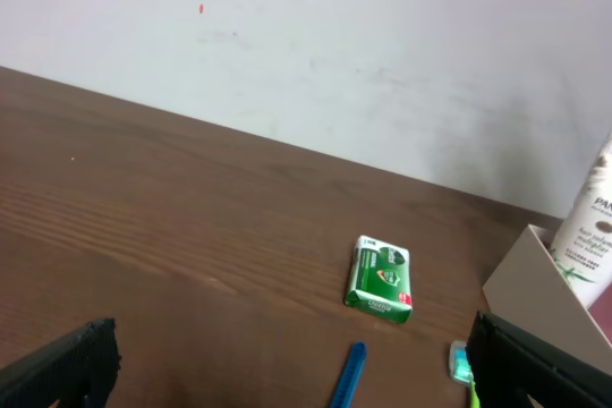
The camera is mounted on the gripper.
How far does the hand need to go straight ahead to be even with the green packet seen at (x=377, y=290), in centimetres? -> around 19.3 centimetres
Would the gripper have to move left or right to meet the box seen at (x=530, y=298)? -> right
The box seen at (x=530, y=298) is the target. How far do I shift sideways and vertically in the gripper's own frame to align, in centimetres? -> right: 21.8 centimetres, down: 14.6 centimetres
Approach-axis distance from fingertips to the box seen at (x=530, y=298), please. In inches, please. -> around 7.3 inches
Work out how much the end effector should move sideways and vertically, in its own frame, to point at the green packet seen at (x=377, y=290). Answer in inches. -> right: 3.3 inches, down: 5.6 inches
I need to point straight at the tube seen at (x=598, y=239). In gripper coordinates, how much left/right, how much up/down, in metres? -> right: 0.255 metres, down: 0.084 metres
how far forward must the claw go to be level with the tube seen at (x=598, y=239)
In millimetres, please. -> around 184 millimetres
